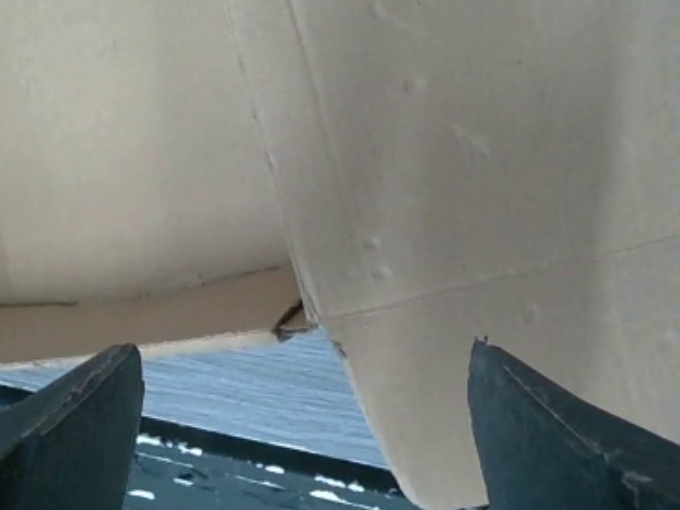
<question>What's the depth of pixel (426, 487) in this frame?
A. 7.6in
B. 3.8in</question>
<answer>A.</answer>
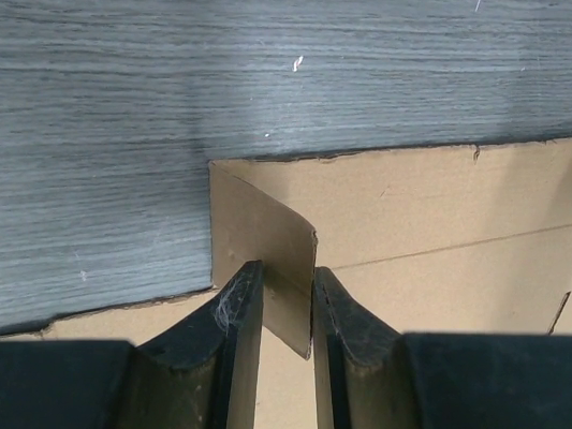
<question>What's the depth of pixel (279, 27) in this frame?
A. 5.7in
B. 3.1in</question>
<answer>A.</answer>
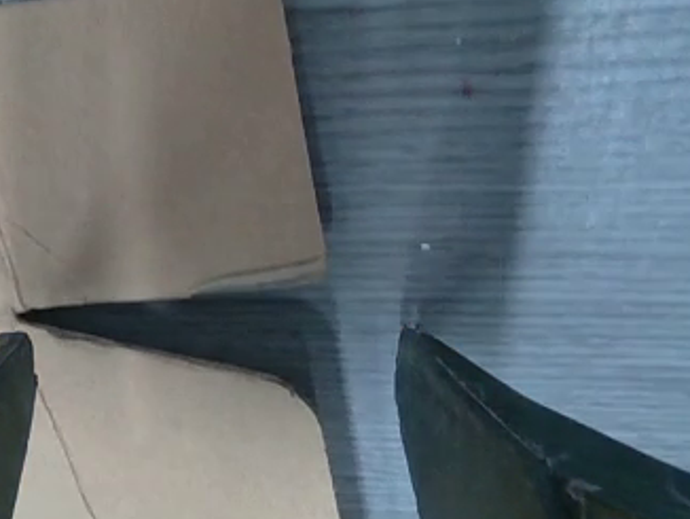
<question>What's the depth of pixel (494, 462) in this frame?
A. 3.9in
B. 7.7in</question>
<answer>A.</answer>
